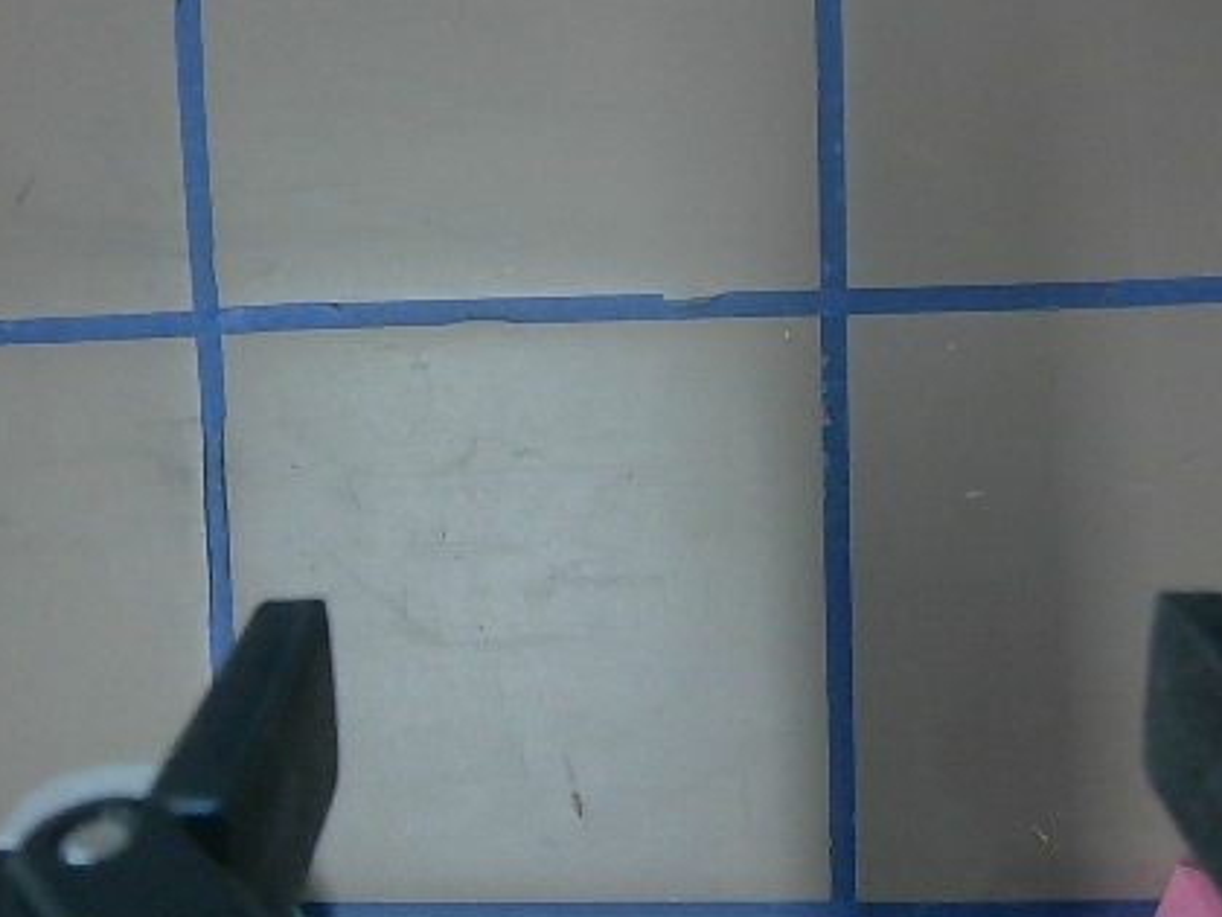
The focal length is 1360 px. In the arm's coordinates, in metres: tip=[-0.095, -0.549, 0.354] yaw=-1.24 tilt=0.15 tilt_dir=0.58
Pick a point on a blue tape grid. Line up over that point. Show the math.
Blue tape grid: pixel (821, 304)
Where the gripper would land: (730, 345)
Offset right in the image ~ 0.034 m
Offset up in the image ~ 0.015 m
Image right, in the arm's axes = (cos(yaw), sin(yaw)) = (cos(-1.24), sin(-1.24)) = (0.325, -0.946)
Image up, in the arm's axes = (-sin(yaw), cos(yaw)) = (0.946, 0.325)
Move = offset right * image right + offset up * image up = 0.034 * (0.325, -0.946) + 0.015 * (0.946, 0.325) = (0.025, -0.027) m
New position = tip + move = (-0.095, -0.549) + (0.025, -0.027) = (-0.070, -0.576) m
Distance to move = sqrt(0.025**2 + (-0.027)**2) = 0.037 m
Already lined up (within 0.02 m)? 0.037 >= 0.02, so no
